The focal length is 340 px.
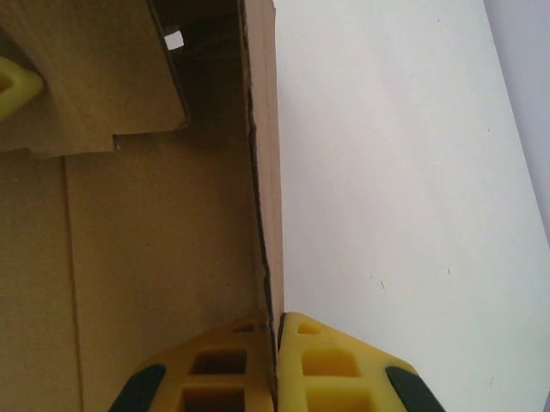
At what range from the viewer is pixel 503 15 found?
0.38m

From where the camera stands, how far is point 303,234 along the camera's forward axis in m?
0.22

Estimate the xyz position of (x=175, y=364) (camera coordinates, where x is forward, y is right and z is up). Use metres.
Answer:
(0.065, -0.020, -0.031)

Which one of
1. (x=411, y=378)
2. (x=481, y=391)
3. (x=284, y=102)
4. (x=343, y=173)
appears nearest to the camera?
(x=411, y=378)

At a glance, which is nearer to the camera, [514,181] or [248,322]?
[248,322]

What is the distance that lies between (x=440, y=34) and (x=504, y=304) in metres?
0.31

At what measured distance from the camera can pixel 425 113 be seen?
303 mm

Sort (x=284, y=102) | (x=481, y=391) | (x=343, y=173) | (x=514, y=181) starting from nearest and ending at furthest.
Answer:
(x=284, y=102) → (x=343, y=173) → (x=481, y=391) → (x=514, y=181)

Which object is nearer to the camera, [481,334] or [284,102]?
[284,102]

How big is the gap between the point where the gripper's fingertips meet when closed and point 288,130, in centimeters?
14.3

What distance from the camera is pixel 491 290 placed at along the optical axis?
0.37 metres

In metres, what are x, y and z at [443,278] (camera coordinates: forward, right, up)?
(0.315, 0.157, -0.069)

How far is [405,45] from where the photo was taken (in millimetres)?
286

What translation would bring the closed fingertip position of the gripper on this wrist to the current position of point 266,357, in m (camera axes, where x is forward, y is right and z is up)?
(-0.026, -0.003, 0.005)

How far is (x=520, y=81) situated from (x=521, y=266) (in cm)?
23.1

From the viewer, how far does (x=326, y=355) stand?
72 millimetres

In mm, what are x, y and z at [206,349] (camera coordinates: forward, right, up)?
(71, -15, -31)

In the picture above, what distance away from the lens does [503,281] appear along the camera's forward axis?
39.3cm

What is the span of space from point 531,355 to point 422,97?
385 millimetres

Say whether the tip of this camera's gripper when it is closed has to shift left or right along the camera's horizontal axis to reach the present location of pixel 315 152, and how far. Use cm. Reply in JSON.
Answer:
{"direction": "right", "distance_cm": 2.5}

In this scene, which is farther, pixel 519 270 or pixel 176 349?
pixel 519 270

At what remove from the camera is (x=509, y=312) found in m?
0.40

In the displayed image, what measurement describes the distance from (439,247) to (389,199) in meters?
0.09

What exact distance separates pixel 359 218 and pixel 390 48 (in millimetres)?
145

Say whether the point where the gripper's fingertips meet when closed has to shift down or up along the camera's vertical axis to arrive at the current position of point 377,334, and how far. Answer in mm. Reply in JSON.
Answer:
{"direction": "down", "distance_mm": 64}

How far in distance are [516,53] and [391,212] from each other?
0.956ft

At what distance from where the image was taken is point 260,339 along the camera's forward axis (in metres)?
0.07
